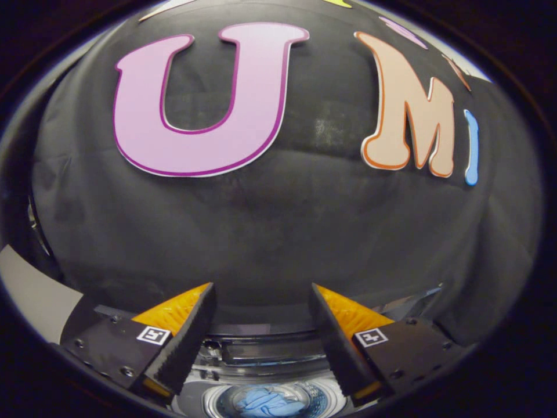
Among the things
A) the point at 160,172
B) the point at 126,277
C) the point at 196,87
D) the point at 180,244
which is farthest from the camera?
the point at 126,277

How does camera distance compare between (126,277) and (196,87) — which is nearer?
(196,87)

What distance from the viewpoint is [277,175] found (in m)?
0.253

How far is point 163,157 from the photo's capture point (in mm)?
225

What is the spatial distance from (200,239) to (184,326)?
232mm

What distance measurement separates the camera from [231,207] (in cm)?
27.0

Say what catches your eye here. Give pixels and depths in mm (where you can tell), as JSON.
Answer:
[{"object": "blue garment", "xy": [265, 402]}, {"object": "washing machine", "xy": [265, 355]}, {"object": "black cloth wall", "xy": [265, 232], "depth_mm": 294}]

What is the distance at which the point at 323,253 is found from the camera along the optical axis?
325mm

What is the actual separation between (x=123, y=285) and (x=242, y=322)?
0.331m

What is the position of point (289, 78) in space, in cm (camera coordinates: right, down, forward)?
(1.7, -19.4, 18.9)

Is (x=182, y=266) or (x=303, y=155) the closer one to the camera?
(x=303, y=155)

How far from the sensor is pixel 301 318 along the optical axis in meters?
0.403

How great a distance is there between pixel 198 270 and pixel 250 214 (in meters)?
0.167

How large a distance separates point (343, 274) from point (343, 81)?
0.394 meters

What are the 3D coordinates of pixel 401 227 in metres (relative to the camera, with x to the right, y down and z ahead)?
(0.252, 0.040, 0.329)

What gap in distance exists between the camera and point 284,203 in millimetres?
274

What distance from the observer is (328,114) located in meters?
0.216

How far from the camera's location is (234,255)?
1.012ft
